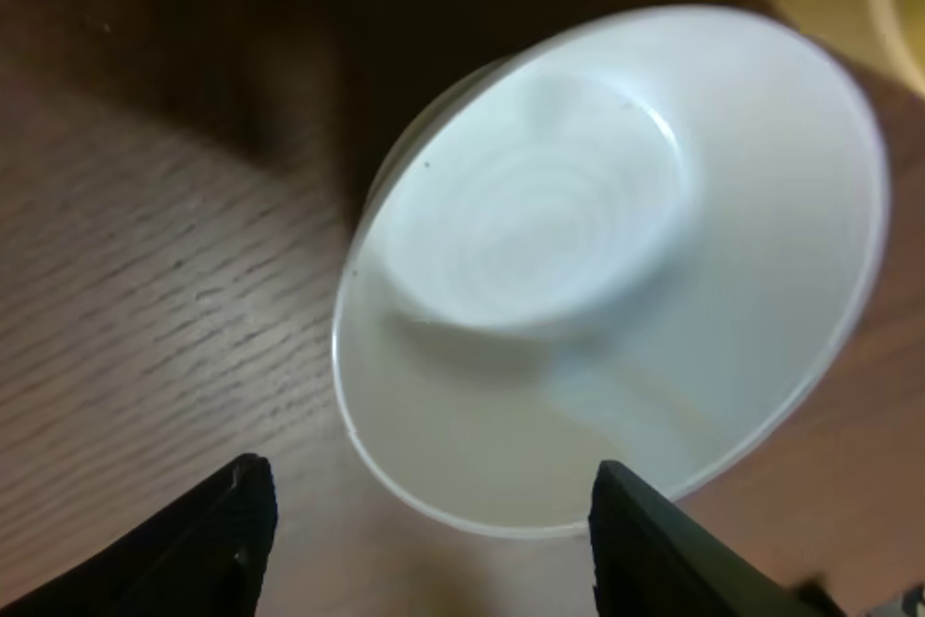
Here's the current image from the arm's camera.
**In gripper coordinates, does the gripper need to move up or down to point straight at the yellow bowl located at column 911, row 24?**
Up

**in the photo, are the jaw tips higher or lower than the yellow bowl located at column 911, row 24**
Lower

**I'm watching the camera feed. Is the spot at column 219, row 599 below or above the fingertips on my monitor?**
Below

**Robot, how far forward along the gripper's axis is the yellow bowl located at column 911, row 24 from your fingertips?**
0.091 meters

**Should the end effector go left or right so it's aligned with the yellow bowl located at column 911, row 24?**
Right

